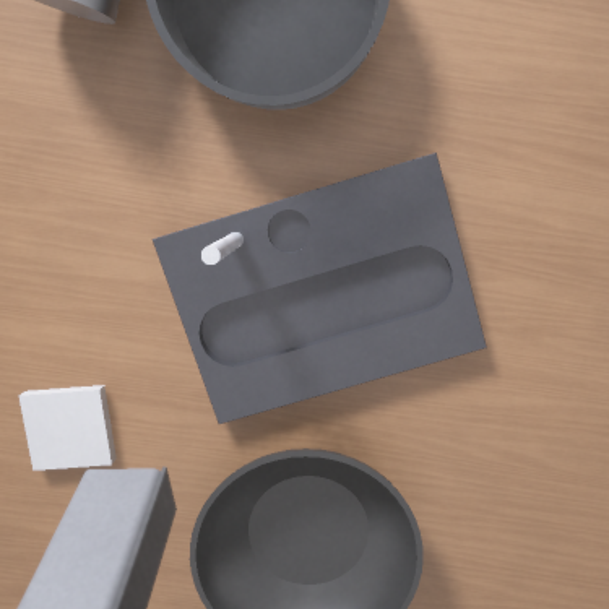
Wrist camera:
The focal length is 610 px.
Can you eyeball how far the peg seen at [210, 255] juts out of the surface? 7.0 cm
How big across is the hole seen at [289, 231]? 2.3 cm
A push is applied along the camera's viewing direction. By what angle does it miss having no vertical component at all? 78 deg
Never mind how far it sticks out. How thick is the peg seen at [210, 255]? 0.8 cm
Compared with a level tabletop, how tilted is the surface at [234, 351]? 0 deg
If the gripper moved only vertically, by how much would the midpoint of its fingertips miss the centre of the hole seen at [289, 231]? 4.5 cm
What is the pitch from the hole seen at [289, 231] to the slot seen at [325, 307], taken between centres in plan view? 4.6 cm
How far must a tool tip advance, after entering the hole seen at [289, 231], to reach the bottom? 0.4 cm
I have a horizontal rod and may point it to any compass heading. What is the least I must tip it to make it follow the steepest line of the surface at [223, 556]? 41 deg
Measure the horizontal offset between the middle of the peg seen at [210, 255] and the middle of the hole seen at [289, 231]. 2.9 cm
